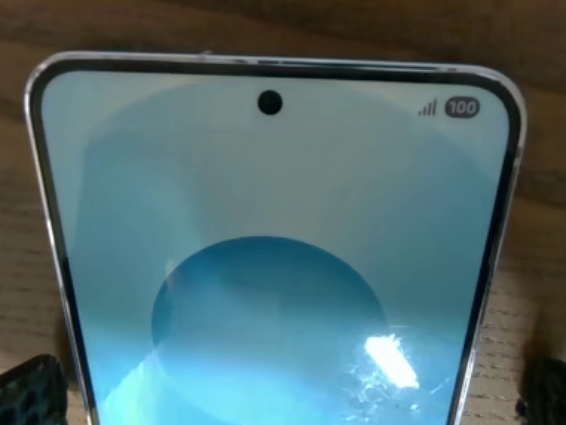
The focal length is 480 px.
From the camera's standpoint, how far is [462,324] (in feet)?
0.266

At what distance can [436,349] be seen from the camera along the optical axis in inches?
3.27

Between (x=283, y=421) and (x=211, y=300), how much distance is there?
0.029 meters

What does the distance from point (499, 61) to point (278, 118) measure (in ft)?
0.110

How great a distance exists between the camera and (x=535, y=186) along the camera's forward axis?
7.7cm

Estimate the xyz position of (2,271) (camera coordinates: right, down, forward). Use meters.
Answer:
(-0.051, 0.011, 0.089)

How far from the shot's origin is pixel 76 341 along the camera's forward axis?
0.087 m

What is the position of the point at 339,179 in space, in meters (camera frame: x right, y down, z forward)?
(0.008, -0.005, 0.072)

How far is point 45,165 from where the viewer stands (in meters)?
0.074

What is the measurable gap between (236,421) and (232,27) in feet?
0.228

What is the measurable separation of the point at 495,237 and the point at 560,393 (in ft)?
0.103

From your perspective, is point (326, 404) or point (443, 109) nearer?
point (443, 109)

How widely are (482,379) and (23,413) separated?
3.34 inches

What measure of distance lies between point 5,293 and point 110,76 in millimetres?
50

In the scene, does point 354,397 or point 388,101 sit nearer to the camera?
point 388,101

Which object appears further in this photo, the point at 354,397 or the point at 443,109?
the point at 354,397

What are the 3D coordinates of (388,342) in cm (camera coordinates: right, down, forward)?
(1.8, 2.2, 8.3)

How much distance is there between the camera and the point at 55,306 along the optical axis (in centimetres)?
9.2

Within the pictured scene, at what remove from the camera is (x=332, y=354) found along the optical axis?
0.084m

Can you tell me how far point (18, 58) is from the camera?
0.073 metres

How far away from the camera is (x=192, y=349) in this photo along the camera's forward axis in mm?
85
